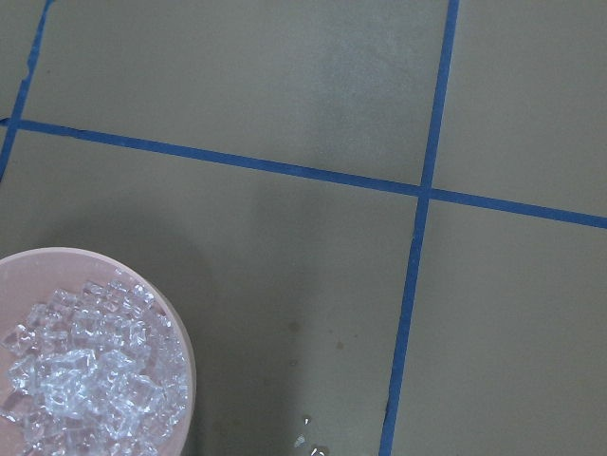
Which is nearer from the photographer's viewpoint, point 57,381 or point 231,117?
point 57,381

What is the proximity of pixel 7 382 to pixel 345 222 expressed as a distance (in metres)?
0.316

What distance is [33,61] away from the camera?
439 mm

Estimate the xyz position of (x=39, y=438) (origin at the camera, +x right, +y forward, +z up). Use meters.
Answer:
(-0.214, 0.352, -0.171)

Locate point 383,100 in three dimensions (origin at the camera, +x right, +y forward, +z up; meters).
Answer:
(0.076, 0.422, 0.121)

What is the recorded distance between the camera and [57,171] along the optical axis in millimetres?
421

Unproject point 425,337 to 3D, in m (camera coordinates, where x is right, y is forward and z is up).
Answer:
(0.107, 0.388, -0.098)

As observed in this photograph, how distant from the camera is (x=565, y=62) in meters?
0.422

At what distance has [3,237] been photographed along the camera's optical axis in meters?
0.413

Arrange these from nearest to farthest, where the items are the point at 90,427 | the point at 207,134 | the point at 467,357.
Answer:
the point at 90,427 → the point at 467,357 → the point at 207,134

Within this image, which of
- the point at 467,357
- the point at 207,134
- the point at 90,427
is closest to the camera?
the point at 90,427

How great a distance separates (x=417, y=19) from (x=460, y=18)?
0.042 m

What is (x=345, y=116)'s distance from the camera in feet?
1.379

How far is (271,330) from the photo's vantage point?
39.3 cm

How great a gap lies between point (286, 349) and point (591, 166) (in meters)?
0.327

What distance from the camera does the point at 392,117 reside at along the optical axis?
1.375 feet

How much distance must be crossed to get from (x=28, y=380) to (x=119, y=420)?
0.084 metres

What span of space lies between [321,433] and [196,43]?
385mm

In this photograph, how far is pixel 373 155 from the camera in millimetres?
414

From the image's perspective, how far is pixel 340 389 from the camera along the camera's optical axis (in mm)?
384

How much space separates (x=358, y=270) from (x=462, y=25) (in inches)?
10.34

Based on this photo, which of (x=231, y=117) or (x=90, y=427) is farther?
(x=231, y=117)

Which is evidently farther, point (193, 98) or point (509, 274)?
point (193, 98)
